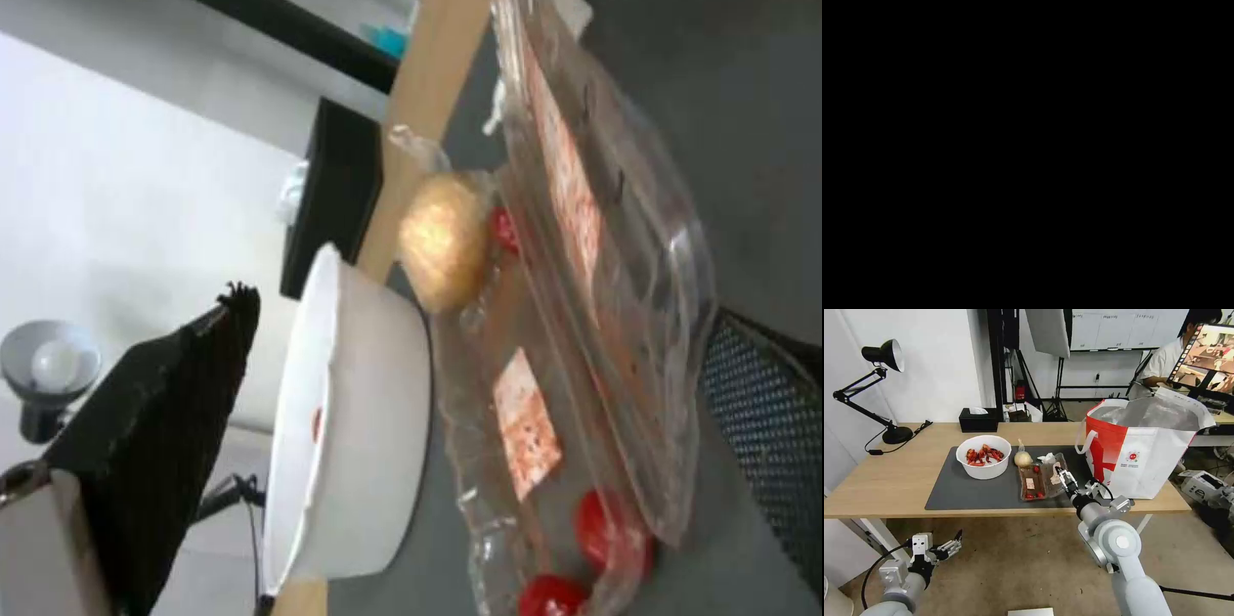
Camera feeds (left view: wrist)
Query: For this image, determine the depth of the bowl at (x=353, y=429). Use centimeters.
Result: around 35.6 centimeters
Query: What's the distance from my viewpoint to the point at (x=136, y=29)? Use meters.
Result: around 0.779 meters
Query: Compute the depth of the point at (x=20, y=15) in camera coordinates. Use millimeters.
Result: around 689 millimeters
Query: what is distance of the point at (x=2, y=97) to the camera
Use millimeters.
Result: around 702 millimeters
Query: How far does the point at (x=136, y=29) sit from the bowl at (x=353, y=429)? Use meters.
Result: around 0.691 meters
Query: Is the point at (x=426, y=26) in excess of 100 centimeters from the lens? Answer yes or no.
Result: no
